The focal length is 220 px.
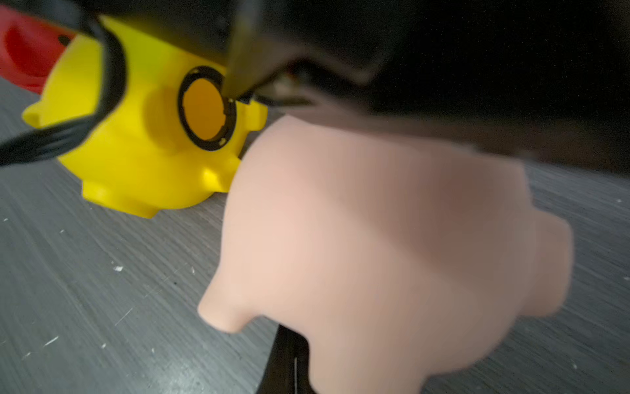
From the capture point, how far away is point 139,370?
13.8cm

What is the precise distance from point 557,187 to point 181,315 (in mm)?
261

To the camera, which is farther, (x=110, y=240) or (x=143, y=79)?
(x=110, y=240)

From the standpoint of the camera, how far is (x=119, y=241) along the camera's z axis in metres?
0.176

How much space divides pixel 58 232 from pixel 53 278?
3.8cm

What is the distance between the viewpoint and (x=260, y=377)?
12.8 cm

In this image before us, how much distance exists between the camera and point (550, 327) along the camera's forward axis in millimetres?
118

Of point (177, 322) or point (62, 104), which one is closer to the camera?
point (62, 104)

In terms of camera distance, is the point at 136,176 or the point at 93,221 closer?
the point at 136,176

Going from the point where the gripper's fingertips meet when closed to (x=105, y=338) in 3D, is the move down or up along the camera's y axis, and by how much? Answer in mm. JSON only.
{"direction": "down", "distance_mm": 38}

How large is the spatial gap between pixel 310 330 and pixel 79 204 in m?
0.242

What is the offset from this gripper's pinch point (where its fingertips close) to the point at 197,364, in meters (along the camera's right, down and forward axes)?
(-0.067, 0.044, 0.040)

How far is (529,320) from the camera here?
120 millimetres

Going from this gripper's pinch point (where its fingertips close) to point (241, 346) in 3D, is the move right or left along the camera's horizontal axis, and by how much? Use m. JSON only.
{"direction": "left", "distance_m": 0.039}

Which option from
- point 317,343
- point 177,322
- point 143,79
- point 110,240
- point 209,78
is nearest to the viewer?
point 317,343

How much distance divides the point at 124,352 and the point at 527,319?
24.3cm

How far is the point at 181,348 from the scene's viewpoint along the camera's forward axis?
0.140 m

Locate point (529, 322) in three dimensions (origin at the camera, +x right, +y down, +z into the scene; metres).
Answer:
(0.122, 0.063, 0.120)

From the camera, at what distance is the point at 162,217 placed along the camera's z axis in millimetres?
178

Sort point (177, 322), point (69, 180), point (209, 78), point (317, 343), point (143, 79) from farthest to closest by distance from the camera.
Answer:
point (69, 180) > point (177, 322) > point (209, 78) > point (143, 79) > point (317, 343)

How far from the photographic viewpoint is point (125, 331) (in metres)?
0.149

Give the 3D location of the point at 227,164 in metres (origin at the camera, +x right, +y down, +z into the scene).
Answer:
(-0.050, -0.020, 0.142)

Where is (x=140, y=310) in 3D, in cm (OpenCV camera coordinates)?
(-11.4, 7.2, 15.3)

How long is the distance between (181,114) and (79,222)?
158 mm

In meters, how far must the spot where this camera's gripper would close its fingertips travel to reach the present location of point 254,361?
0.062

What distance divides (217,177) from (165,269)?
82 mm

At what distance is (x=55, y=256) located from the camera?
0.179m
